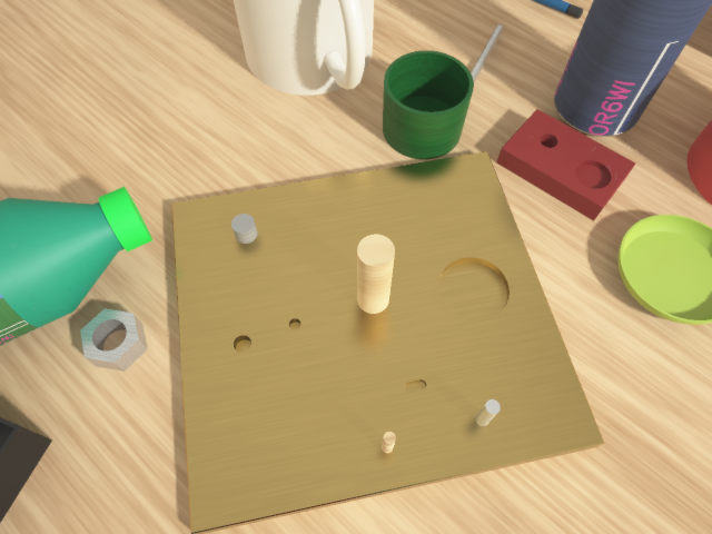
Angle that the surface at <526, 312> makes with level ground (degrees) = 0
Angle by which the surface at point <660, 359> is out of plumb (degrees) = 90
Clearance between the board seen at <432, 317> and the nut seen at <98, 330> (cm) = 1.8
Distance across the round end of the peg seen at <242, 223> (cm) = 1.2
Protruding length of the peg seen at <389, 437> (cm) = 2.0
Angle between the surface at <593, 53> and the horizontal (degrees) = 90
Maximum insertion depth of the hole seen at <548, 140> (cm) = 1.0
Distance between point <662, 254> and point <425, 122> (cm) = 14.7
